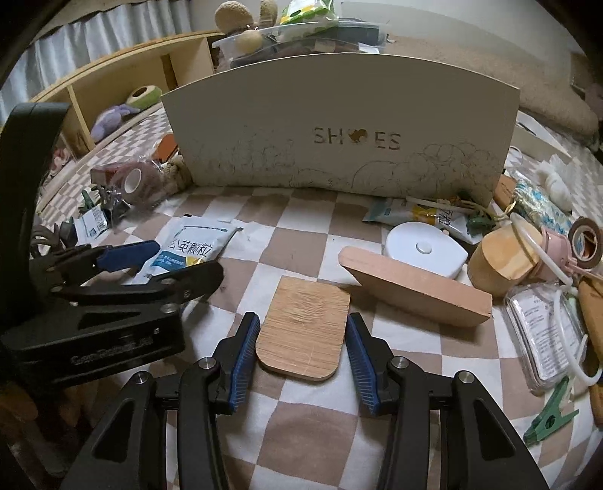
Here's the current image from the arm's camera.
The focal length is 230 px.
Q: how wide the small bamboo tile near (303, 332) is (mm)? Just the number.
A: 41
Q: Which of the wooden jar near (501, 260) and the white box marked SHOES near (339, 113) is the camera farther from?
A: white box marked SHOES
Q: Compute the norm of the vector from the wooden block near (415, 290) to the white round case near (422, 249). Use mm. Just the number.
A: 41
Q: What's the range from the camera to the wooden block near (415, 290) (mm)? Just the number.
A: 105
